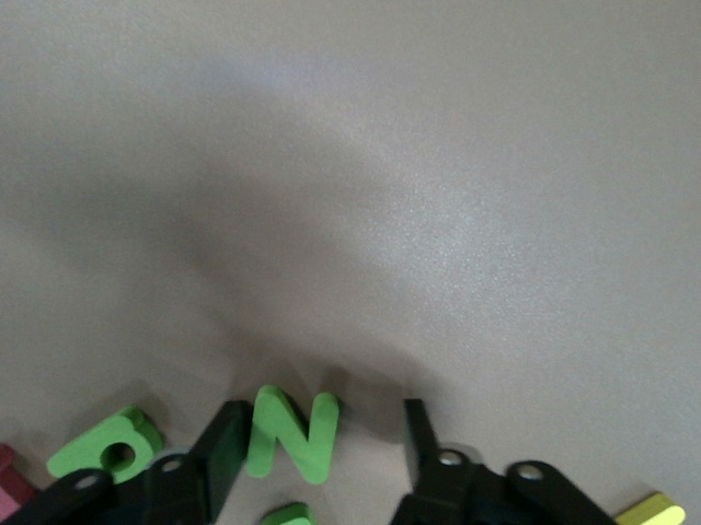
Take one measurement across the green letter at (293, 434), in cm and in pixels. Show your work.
True span ≈ 2.9 cm
Endpoints: (252, 429), (334, 440)
Span in the image = sqrt((334 - 252)^2 + (440 - 429)^2) = 83 px
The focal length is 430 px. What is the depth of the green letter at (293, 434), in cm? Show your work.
Depth = focal length * true span / span in the image = 430 * 2.9 / 83 = 15.0 cm
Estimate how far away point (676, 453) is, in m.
0.167
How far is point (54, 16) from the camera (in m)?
0.130
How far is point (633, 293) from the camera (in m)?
0.157
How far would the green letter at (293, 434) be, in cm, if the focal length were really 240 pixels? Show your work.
Depth = focal length * true span / span in the image = 240 * 2.9 / 83 = 8.4 cm
